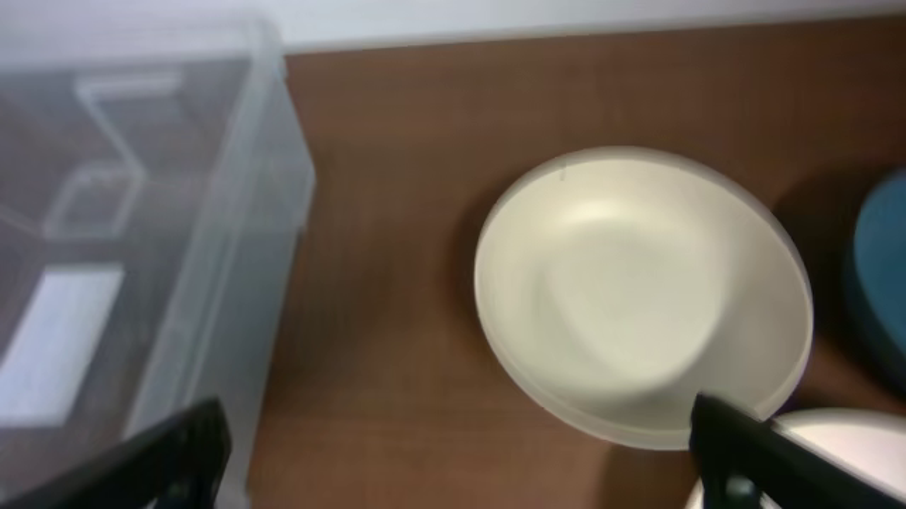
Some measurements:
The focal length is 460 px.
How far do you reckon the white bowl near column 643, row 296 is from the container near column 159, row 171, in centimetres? It's about 43.9 cm.
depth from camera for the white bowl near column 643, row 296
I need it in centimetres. It's about 32.9 cm away.
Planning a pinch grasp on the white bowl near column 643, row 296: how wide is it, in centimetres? 20.1 cm or so.
